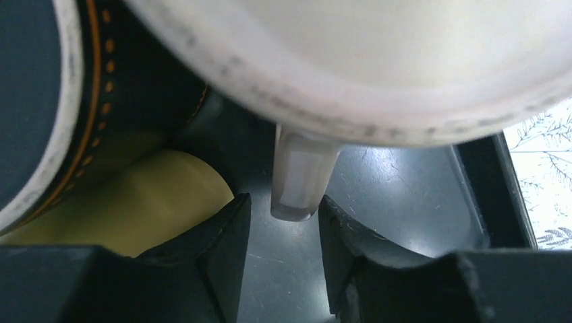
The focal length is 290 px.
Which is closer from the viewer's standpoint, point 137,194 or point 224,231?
point 224,231

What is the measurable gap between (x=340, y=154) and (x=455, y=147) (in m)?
0.073

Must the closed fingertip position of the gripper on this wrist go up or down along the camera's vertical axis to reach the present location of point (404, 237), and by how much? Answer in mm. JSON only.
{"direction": "down", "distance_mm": 32}

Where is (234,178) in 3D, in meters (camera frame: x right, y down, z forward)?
(-0.033, 0.009, 0.179)

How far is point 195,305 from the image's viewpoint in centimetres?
6.6

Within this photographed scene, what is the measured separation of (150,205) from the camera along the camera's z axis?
11.9 cm

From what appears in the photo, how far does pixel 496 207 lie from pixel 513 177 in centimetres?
3.0

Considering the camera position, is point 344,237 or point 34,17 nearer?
point 34,17

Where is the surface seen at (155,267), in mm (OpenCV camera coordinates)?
(-21, 16, 45)

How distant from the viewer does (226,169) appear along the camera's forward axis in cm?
17.7

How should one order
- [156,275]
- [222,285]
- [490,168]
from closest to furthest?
[156,275] < [222,285] < [490,168]

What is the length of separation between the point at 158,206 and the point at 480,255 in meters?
0.115

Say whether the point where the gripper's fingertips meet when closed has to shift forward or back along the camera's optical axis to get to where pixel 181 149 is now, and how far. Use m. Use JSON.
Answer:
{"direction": "forward", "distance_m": 0.023}

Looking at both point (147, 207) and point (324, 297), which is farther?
point (324, 297)

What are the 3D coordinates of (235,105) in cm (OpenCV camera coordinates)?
(-3.0, -3.4, 16.7)

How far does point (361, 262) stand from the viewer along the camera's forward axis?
0.225 ft

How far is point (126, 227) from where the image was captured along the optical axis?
11.2 centimetres

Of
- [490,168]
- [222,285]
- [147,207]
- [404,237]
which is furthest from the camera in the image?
[404,237]

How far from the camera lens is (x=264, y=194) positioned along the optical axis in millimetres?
183

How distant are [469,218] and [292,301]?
0.136m

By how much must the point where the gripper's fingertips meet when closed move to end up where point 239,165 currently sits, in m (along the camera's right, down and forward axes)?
(-0.027, -0.018, 0.028)

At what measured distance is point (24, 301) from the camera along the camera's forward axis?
1.21 inches

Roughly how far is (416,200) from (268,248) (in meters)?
0.103

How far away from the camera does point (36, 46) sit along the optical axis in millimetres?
51

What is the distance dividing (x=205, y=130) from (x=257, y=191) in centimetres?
4.9

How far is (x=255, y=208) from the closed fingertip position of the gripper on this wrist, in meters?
0.042

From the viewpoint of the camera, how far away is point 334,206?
0.402 feet
